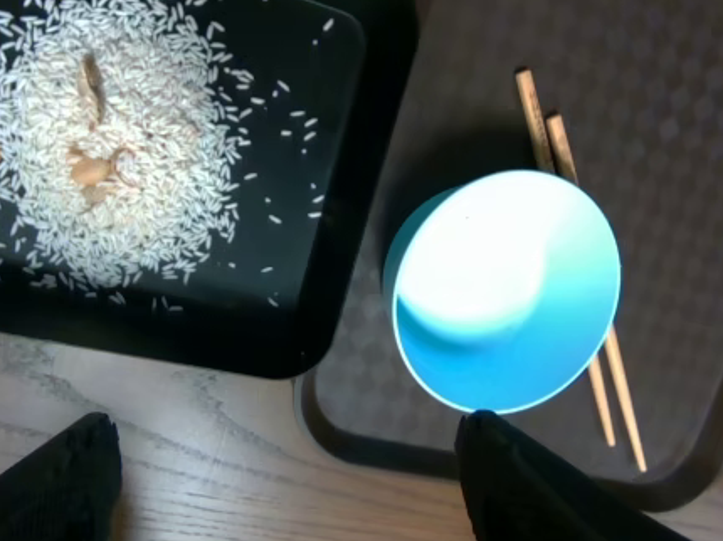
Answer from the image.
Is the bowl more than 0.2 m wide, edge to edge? No.
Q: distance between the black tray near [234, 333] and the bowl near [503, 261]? Roughly 0.153 m.
